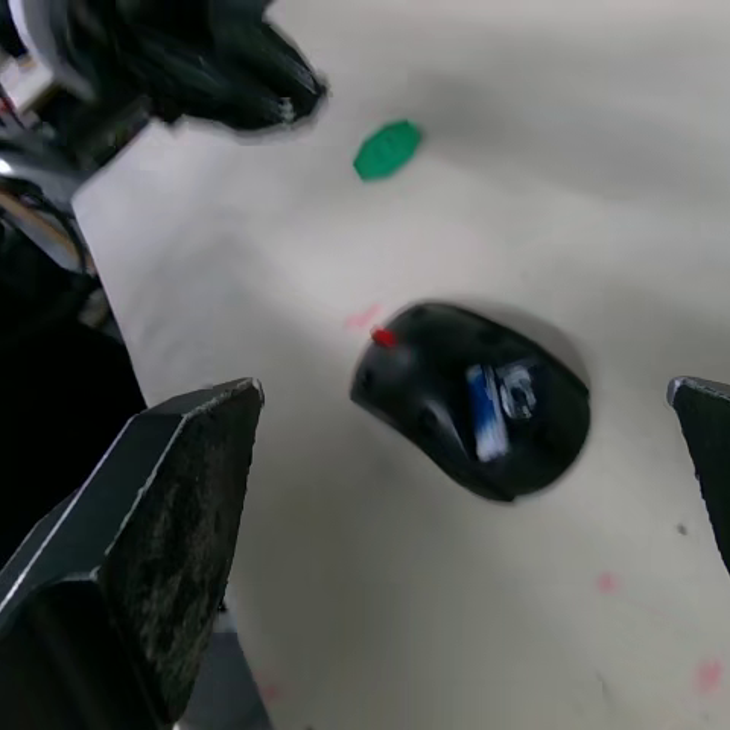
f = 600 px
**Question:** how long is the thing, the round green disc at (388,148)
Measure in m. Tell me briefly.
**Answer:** End to end, the round green disc at (388,148) spans about 0.045 m.

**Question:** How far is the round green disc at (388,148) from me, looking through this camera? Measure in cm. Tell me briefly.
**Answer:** The z-distance from the camera to the round green disc at (388,148) is 35.8 cm.

